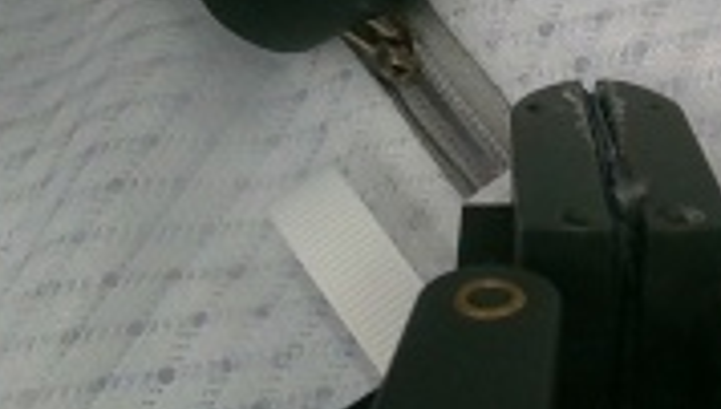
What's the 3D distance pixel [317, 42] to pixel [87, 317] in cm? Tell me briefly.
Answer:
roughly 5 centimeters
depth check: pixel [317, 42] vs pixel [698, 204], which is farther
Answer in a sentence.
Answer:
Pixel [317, 42] lies farther out.
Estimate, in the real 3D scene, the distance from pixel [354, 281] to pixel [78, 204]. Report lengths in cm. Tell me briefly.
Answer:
Looks like 5 centimeters.
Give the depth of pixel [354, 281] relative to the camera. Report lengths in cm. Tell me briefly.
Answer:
About 10 centimeters.
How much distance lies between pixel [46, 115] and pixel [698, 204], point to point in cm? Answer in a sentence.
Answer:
I get 10 centimeters.
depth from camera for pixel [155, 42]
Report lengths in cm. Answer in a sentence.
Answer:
Pixel [155, 42] sits about 14 centimeters away.
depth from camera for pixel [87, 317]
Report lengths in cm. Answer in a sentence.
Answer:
It's about 12 centimeters away.
